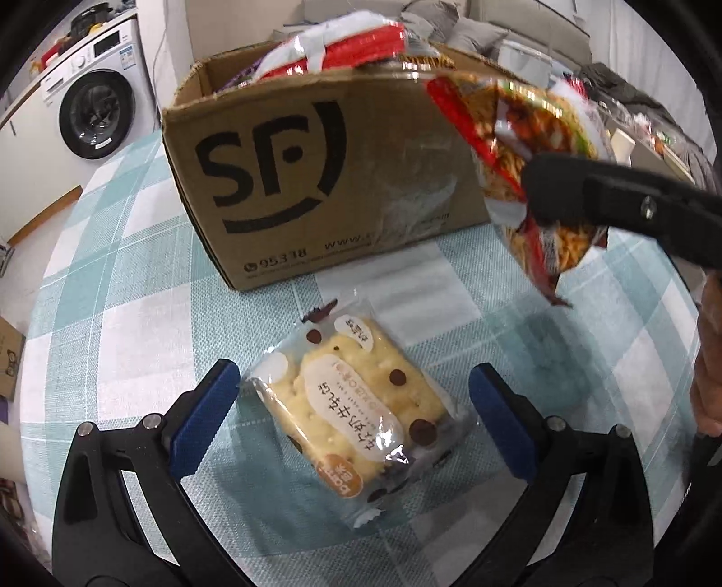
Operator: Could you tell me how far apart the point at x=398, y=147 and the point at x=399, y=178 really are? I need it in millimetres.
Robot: around 21 mm
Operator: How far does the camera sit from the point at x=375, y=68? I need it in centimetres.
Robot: around 9.3 cm
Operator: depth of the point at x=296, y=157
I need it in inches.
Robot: around 4.6 in
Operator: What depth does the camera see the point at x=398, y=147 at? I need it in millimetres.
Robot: around 132 mm
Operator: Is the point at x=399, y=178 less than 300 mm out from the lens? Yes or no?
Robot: yes
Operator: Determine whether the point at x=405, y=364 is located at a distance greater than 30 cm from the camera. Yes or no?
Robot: no
